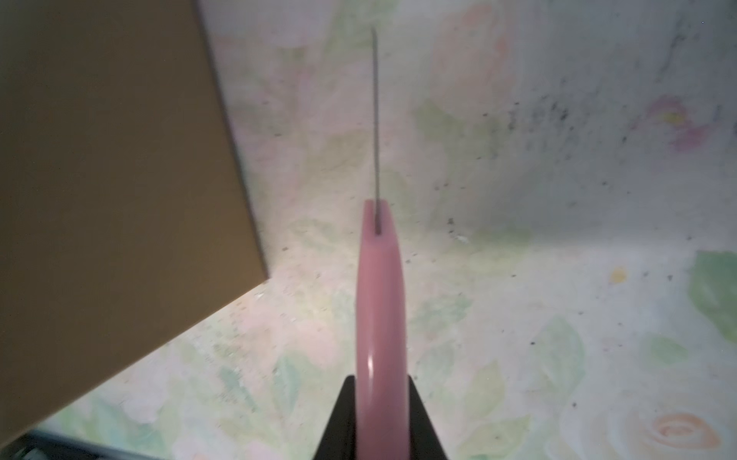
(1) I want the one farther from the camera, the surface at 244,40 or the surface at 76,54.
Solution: the surface at 244,40
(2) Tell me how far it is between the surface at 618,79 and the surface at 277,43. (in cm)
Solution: roughly 17.7 centimeters
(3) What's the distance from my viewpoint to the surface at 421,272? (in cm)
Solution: Its depth is about 16.1 centimeters.
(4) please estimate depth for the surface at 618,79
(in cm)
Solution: That's 11.9 centimeters.
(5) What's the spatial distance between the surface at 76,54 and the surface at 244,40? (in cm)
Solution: Just about 7.8 centimeters.
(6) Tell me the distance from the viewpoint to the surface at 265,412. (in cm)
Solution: The depth is 22.2 centimeters.
